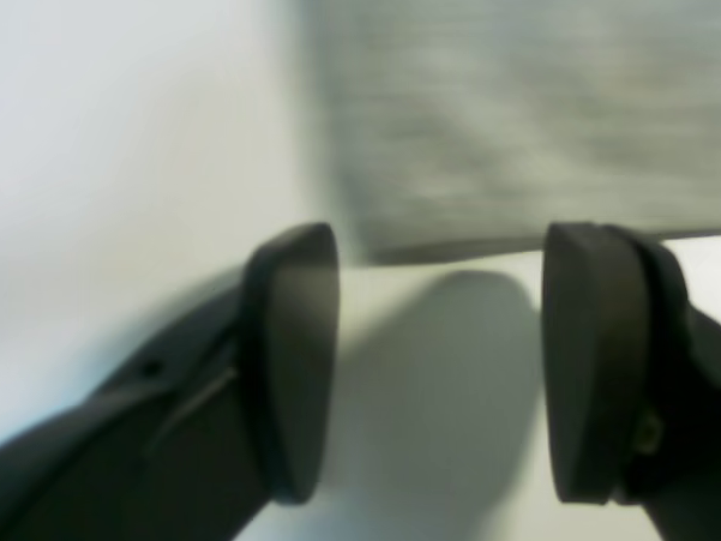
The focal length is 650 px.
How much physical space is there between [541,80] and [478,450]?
0.07 meters

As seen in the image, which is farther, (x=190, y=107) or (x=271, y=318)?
(x=190, y=107)

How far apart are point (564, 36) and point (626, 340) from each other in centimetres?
6.8

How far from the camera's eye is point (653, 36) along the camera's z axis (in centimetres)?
11.8

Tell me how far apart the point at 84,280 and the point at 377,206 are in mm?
50

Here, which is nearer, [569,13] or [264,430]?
[264,430]

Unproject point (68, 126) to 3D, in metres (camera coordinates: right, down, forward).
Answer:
(-0.049, -0.024, 0.122)

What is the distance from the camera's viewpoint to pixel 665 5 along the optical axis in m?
0.12

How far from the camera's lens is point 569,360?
0.280 feet

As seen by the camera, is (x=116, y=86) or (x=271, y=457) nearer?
(x=271, y=457)

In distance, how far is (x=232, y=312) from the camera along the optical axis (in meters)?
0.09

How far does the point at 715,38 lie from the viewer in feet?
0.39

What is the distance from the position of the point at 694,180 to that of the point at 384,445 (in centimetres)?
7.3

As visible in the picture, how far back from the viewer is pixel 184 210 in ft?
0.39

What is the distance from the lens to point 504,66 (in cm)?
11.8

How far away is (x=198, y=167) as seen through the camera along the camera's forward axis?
0.392 ft

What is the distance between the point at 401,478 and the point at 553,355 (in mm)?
34

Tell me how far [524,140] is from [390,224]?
0.093 ft

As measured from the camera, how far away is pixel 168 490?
75 millimetres

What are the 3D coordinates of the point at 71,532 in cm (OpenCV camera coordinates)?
(-2.6, 2.4, 6.4)

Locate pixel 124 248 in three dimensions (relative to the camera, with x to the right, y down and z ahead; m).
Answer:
(-0.039, -0.003, 0.118)
